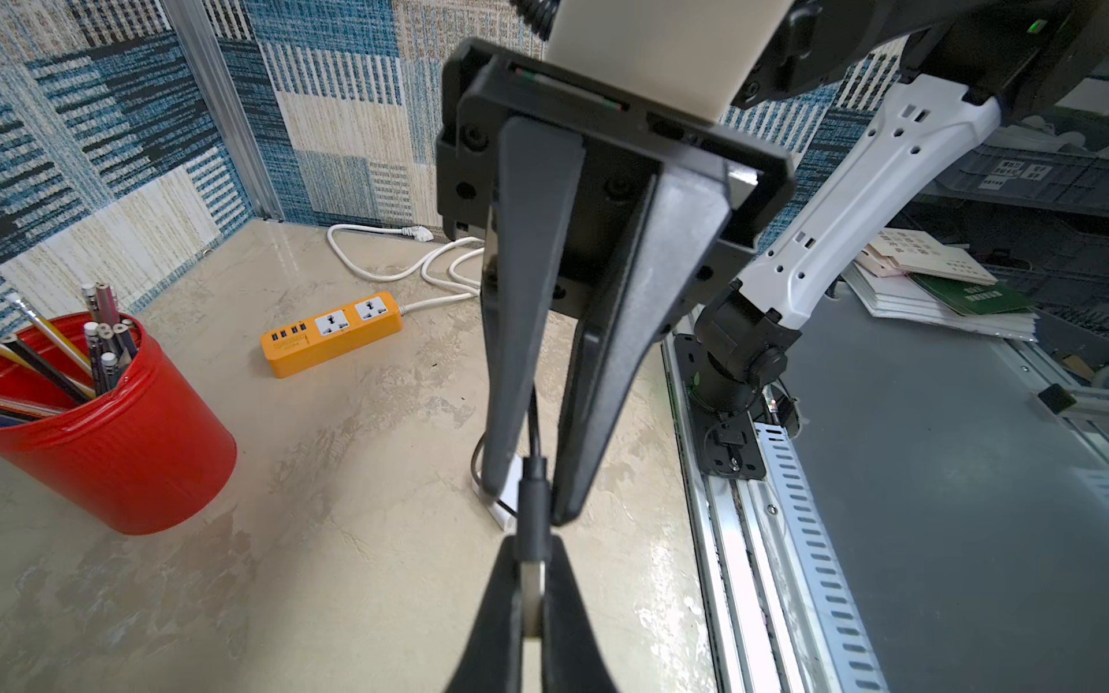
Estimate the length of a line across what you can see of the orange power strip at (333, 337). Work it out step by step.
True span ≈ 5.5 cm
Edge pixels: (324, 313), (340, 355)
Span in pixels = √((340 - 324)² + (355 - 313)²) = 45 px
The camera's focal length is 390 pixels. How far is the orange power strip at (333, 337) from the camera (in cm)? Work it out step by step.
Distance from the camera = focal length · true span / span in pixels = 390 · 5.5 / 45 = 47.7 cm
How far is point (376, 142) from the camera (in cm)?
65.5
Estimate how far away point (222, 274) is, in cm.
58.5
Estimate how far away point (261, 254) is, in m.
0.625
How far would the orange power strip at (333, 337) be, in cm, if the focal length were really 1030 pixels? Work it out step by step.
Distance from the camera = focal length · true span / span in pixels = 1030 · 5.5 / 45 = 125.9 cm
